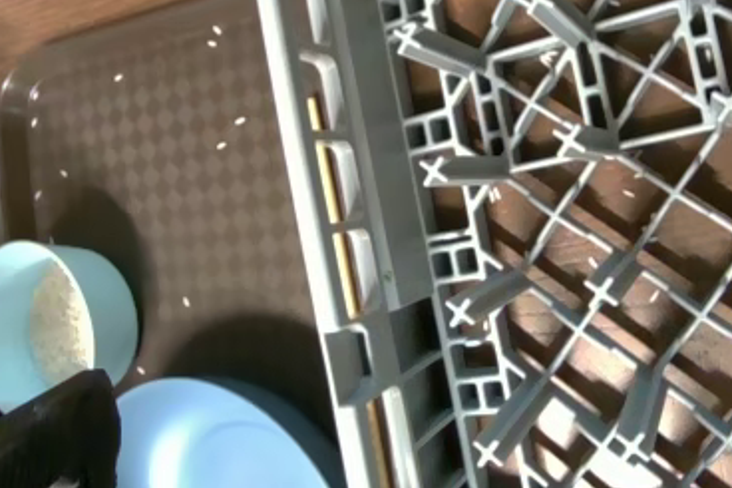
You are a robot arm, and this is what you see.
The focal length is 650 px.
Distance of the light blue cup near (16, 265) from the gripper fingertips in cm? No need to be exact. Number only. 43
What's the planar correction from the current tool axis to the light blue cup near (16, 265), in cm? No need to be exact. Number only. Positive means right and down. -28, 15
